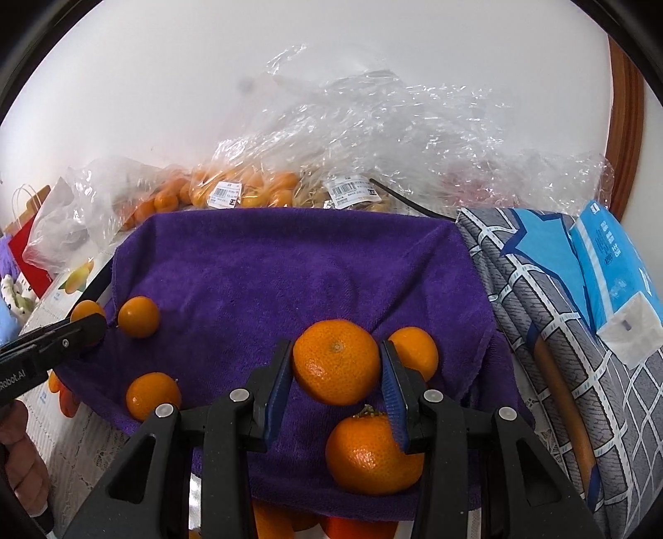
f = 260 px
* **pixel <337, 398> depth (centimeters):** 10
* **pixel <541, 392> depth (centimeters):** 11
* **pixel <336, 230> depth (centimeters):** 22
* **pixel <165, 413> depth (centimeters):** 6
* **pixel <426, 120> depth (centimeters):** 26
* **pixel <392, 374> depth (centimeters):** 10
